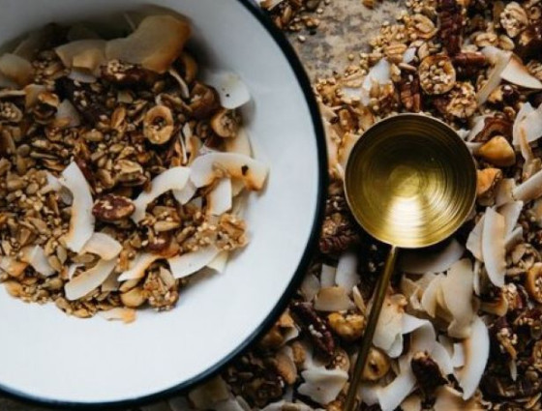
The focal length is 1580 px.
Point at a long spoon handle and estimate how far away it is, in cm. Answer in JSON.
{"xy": [371, 327], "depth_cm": 58.5}
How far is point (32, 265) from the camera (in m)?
0.572
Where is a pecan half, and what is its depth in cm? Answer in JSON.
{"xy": [314, 327], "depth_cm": 59.2}
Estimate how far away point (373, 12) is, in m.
0.608
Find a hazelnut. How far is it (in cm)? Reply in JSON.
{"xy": [158, 125], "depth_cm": 57.0}
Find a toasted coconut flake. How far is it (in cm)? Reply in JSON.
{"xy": [78, 208], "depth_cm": 57.0}
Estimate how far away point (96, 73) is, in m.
0.572
